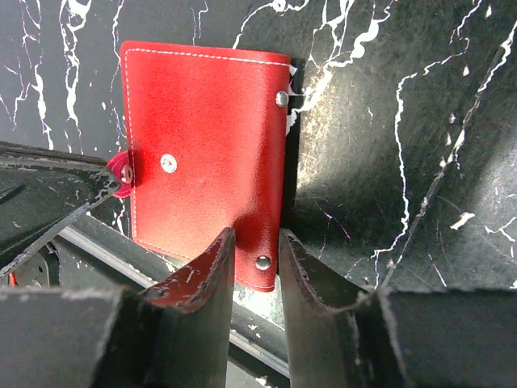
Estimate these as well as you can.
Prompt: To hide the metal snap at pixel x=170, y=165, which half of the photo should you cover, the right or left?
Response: left

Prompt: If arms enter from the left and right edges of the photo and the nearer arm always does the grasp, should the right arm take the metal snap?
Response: no

